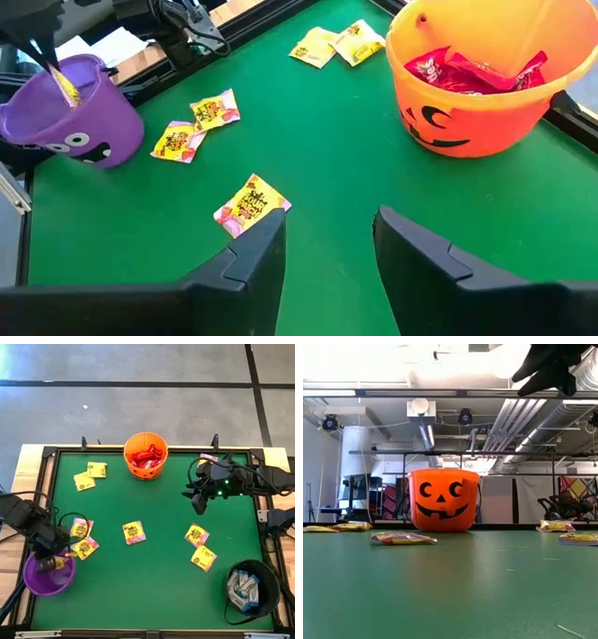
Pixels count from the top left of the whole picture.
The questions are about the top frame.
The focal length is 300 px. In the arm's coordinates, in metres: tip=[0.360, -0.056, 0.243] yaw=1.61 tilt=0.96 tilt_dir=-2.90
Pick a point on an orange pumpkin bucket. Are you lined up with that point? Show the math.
Orange pumpkin bucket: at (477, 84)
Going straight down, the gripper lands at: (379, 311)
Gap right in the image: about 0.148 m
Gap up in the image: about 0.235 m
Image right, in the arm's axes = (cos(yaw), sin(yaw)) = (cos(1.61), sin(1.61)) = (-0.039, 0.999)
Image up, in the arm's axes = (-sin(yaw), cos(yaw)) = (-0.999, -0.039)
Move = gap right * image right + gap up * image up = 0.148 * (-0.039, 0.999) + 0.235 * (-0.999, -0.039) = (-0.241, 0.139) m
Goal = tip + move = (0.360, -0.056) + (-0.241, 0.139) = (0.119, 0.083) m
Distance to move = sqrt((-0.241)^2 + 0.139^2) = 0.278 m
Lined up (within 0.02 m)? 0.278 >= 0.02, so no
